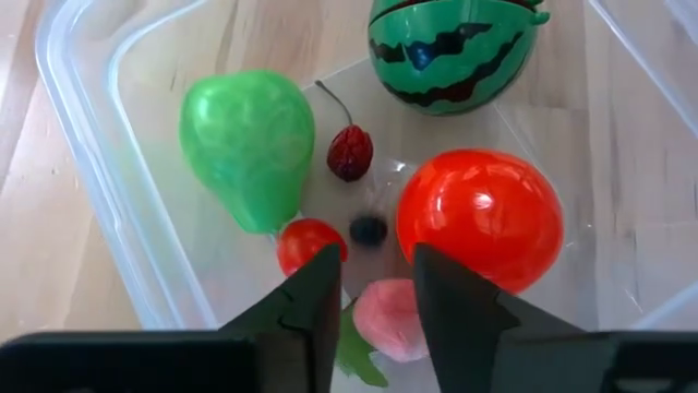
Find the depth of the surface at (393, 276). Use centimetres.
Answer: 14.5 centimetres, roughly.
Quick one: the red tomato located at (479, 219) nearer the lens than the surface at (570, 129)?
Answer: yes
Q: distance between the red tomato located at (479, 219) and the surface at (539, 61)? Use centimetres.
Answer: Roughly 10.7 centimetres in a straight line.
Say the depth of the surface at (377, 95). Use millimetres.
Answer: Roughly 164 millimetres from the viewpoint.
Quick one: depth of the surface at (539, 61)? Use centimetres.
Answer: I'd estimate 16.8 centimetres.
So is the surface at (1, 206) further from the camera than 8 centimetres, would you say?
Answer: yes
